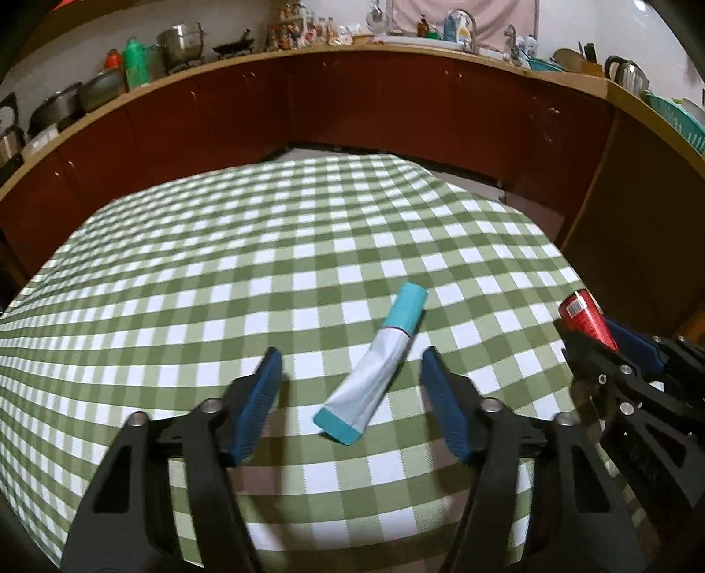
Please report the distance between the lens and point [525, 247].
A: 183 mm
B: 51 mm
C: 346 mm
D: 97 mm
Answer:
A: 183 mm
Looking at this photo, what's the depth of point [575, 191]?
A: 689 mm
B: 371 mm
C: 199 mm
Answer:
B: 371 mm
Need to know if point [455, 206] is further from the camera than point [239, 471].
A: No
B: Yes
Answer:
B: Yes
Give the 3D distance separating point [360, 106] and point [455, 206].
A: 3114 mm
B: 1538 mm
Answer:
B: 1538 mm
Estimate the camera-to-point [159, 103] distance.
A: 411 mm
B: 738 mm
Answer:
B: 738 mm
